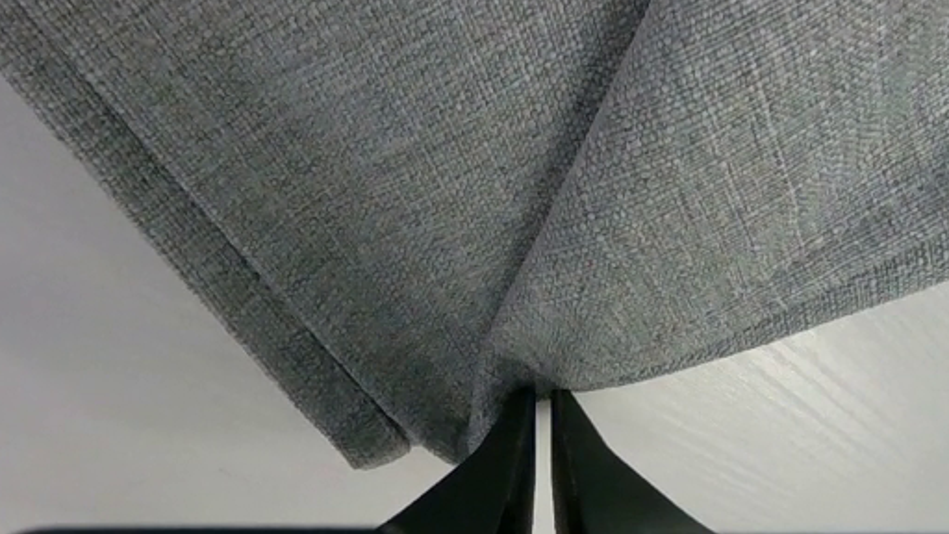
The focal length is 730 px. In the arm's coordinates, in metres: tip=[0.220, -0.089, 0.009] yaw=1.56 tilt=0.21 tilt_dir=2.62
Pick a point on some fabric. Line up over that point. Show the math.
Fabric: at (469, 138)
Going straight down, the gripper lands at: (538, 401)
Gap right in the picture ≈ -0.011 m
Gap up in the picture ≈ 0.061 m
Picture right, in the arm's axes = (cos(yaw), sin(yaw)) = (cos(1.56), sin(1.56)) = (0.011, 1.000)
Picture up, in the arm's axes = (-sin(yaw), cos(yaw)) = (-1.000, 0.011)
Move = gap right · picture right + gap up · picture up = -0.011 · (0.011, 1.000) + 0.061 · (-1.000, 0.011) = (-0.061, -0.010) m
New position = tip + move = (0.220, -0.089) + (-0.061, -0.010) = (0.159, -0.099) m
Length of the move = √((-0.061)² + (-0.010)²) = 0.062 m
Lined up before moving (within 0.02 m)? 0.062 ≥ 0.02, so no
